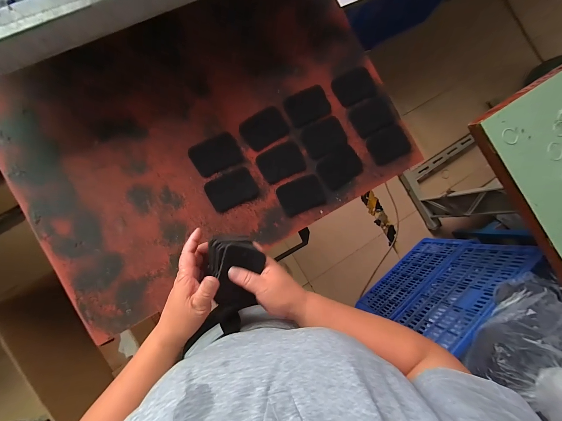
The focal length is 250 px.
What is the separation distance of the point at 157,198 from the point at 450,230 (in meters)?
1.517

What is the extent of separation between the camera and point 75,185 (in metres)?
0.434

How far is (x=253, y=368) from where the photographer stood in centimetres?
23.6

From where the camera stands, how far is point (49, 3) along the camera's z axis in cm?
32.6

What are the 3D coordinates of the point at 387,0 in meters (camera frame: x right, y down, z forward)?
(0.524, -1.031, 1.216)

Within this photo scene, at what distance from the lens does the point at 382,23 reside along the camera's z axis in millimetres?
1306

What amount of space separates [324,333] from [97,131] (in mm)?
498

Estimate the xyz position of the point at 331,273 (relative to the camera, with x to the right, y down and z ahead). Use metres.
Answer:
(0.263, 0.331, 1.297)

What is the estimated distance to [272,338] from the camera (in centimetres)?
27.8

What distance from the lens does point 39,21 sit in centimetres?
32.5

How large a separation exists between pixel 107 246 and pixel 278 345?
1.169 ft

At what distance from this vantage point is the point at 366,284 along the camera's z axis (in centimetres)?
130.4

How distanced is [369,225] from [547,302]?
73.6cm

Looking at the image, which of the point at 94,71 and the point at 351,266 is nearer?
the point at 94,71

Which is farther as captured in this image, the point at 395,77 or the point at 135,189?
the point at 395,77

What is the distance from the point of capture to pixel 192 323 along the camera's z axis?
1.042 feet

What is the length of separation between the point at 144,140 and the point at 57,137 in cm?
14.4

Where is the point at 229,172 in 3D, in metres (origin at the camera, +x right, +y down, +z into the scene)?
(-0.096, -0.072, 0.465)

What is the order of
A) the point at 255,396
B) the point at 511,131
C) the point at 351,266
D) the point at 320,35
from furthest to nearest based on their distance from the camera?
the point at 351,266, the point at 511,131, the point at 320,35, the point at 255,396

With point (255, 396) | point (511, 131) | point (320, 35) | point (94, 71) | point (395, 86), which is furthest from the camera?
point (395, 86)

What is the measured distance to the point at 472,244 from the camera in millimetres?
1037

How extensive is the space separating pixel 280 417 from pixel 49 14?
538mm

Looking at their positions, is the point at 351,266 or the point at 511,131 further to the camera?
the point at 351,266
